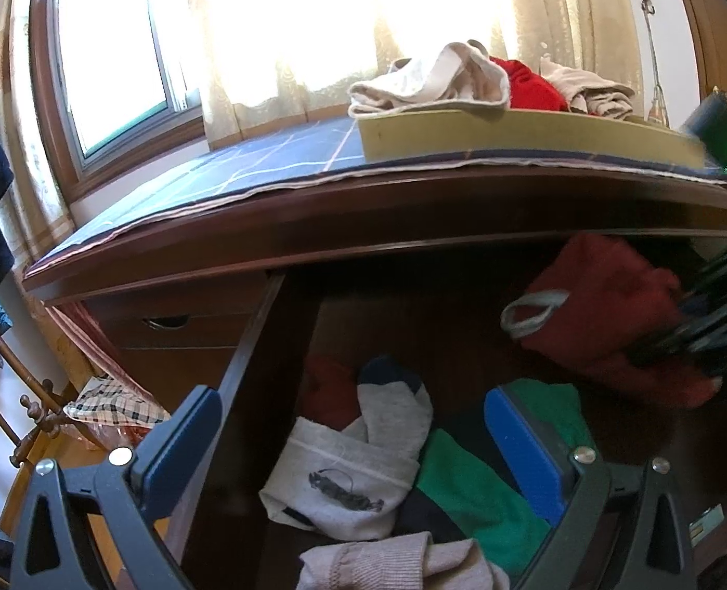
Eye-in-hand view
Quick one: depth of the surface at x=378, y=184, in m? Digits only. 0.175
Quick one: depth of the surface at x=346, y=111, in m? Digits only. 0.652
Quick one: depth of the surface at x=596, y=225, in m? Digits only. 0.183
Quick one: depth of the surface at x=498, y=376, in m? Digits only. 0.229
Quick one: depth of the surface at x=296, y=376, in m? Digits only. 0.241
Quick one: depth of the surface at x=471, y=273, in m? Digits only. 0.344
